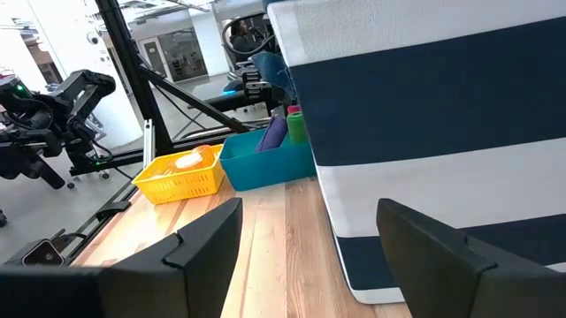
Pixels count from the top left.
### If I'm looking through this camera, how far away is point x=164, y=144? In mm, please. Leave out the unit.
768

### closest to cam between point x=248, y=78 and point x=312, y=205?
point x=312, y=205

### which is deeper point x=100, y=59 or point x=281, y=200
point x=100, y=59

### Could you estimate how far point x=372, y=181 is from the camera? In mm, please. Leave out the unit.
187

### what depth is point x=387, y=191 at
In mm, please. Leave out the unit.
189

